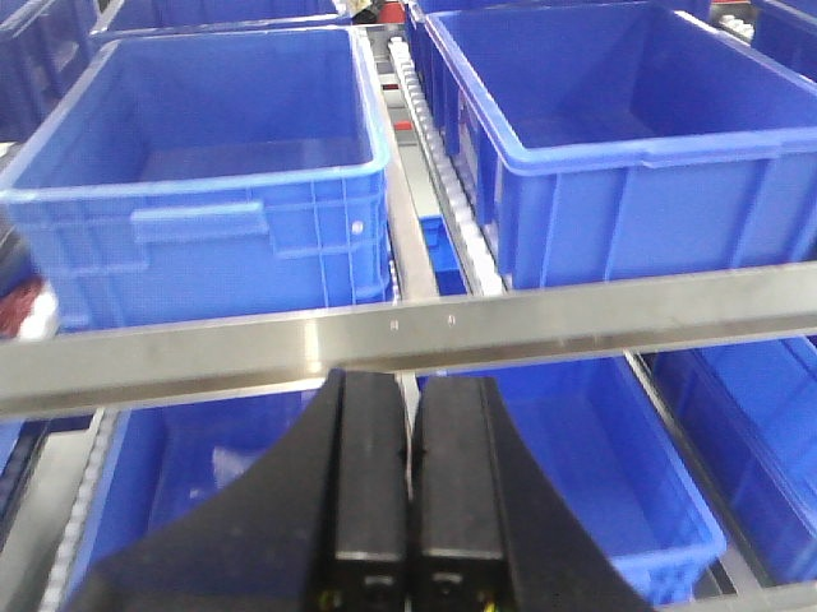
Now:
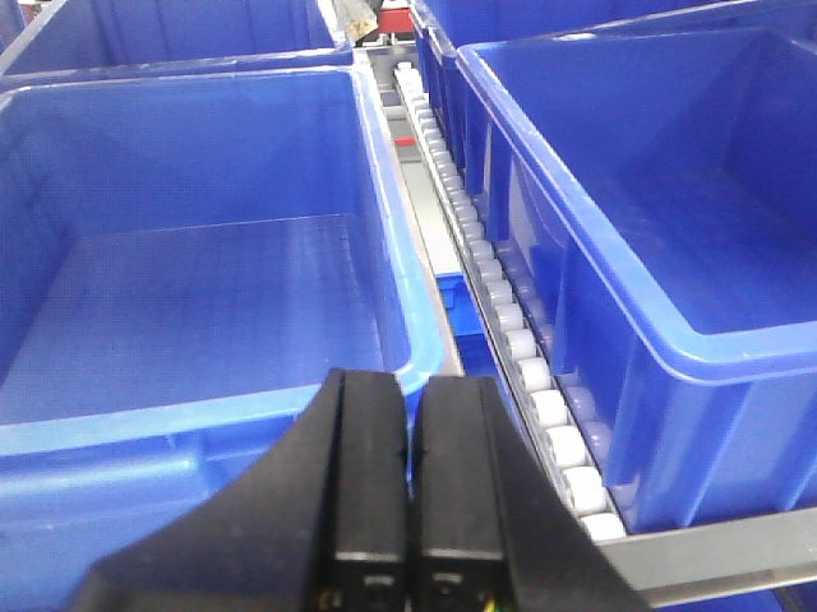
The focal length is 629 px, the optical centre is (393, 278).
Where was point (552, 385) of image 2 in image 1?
[479, 235]
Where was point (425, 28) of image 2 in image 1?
[407, 4]
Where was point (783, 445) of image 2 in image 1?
[591, 230]
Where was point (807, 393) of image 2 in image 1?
[595, 189]
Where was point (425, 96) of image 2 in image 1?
[411, 62]
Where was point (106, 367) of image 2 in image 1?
hidden
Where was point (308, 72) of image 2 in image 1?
[318, 29]
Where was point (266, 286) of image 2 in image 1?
hidden
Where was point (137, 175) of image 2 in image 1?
[196, 104]
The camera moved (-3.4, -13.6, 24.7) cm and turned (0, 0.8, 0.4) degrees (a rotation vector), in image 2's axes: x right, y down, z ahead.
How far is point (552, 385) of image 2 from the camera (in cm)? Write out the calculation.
Match in image 1: (479, 235)
Lens distortion: small
With the camera's turn undone = (479, 235) rotated by (0, -0.8, -0.4) degrees = (470, 235)
Shift in y = 235 - 385 = -150 px
Pixels from centre = 235 - 278 = -43 px
Depth = (focal length * move down - pixels from centre * move ahead) / shift = (629 * (-13.6) - (-43) * 24.7) / (-150) = (-8554.4 - (-1062.1)) / (-150) = -7492.3 / (-150) = 49.9 cm
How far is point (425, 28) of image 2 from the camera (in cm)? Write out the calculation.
Match in image 1: (407, 4)
Lens distortion: small
With the camera's turn undone = (407, 4) rotated by (0, -0.8, -0.4) degrees = (396, 4)
Shift in x = 396 - 425 = -29 px
Pixels from centre = 396 - 393 = 3 px
Depth = (focal length * move right - pixels from centre * move ahead) / shift = (629 * (-3.4) - 3 * 24.7) / (-29) = (-2138.6 - 74.1) / (-29) = -2212.7 / (-29) = 76.3 cm
